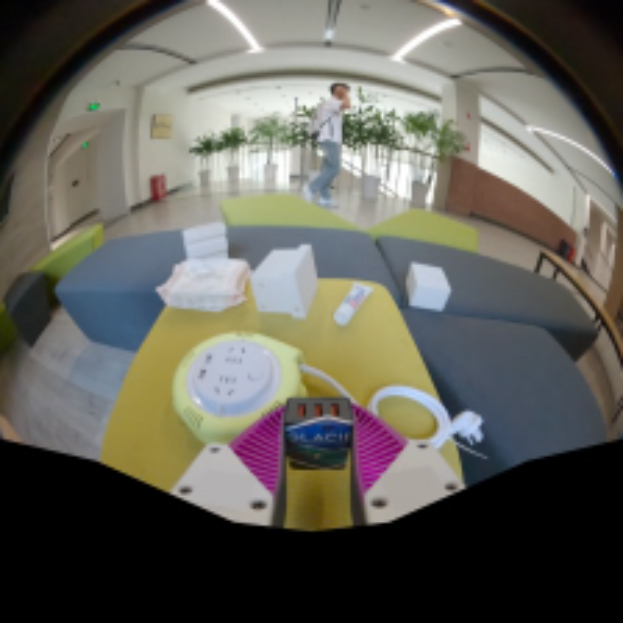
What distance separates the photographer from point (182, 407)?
0.20 meters

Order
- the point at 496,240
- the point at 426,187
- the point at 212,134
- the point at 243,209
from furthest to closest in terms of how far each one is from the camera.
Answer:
1. the point at 212,134
2. the point at 426,187
3. the point at 496,240
4. the point at 243,209

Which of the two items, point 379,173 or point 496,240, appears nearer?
point 496,240

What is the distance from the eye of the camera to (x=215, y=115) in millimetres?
4322

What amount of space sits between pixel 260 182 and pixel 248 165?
21.79 inches

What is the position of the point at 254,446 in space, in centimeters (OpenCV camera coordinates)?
(-2.7, 6.3, 9.8)

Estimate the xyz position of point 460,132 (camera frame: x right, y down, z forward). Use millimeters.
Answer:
(2712, -3267, 2806)

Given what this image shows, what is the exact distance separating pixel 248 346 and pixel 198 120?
7275mm

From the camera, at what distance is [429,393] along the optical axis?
267 mm

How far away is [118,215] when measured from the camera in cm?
338.5

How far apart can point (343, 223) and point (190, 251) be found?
67.0 cm

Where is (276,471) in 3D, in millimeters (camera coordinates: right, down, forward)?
(-14, 63, 80)

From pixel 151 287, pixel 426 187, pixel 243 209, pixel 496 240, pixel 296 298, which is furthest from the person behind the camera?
pixel 426 187

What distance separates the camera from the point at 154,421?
0.21m

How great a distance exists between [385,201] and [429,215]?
9.881 ft

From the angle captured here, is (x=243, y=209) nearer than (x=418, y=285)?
No

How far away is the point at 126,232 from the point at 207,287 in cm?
348.7

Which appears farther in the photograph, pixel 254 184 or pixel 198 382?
pixel 254 184

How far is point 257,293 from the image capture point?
1.180ft

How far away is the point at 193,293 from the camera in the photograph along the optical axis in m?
0.36

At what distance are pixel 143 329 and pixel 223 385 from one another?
2.154 feet

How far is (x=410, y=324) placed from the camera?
0.45 m

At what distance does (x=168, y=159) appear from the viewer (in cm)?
406.9
